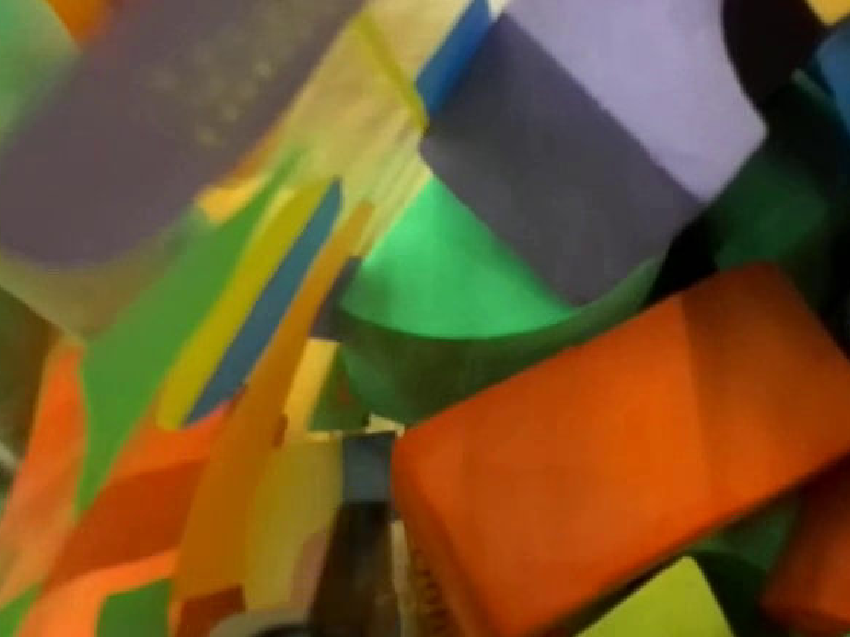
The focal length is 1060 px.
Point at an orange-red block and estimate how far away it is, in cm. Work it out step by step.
Location: (594, 462)
Edges: (557, 355), (683, 548)
Size in the image = √((683 − 557)² + (548 − 355)²) = 230 px
Physical size ≈ 3.6 cm
Depth = focal length × physical size / size in the image = 1060 × 3.6 / 230 = 16.6 cm
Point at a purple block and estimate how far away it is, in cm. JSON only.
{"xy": [594, 136], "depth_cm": 15.0}
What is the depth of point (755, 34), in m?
0.15
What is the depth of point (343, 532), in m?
0.14
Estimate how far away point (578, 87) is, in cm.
14.7
